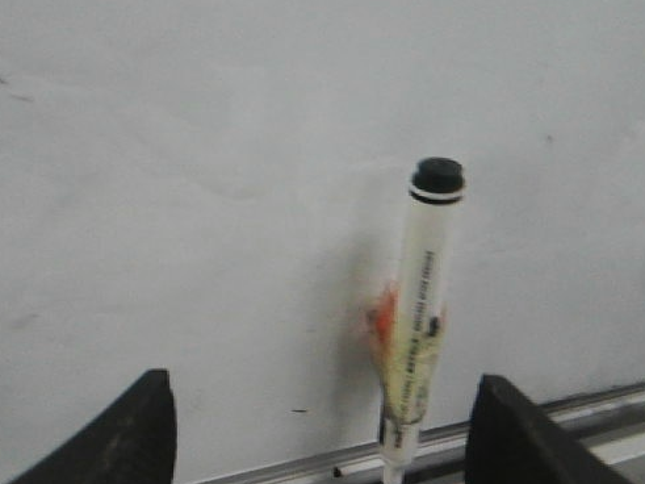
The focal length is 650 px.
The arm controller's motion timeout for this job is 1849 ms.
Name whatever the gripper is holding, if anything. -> Nothing, as far as visible.
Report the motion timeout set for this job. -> The motion timeout is 1849 ms.
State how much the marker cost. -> Can't tell from the photo.
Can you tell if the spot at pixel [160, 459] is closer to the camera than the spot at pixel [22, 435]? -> Yes.
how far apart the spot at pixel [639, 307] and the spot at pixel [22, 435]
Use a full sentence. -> The direct distance between the spot at pixel [639, 307] and the spot at pixel [22, 435] works out to 22.4 cm.
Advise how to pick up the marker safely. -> Grip it gently around the middle of its barrel so that it doesn't slip or get crushed.
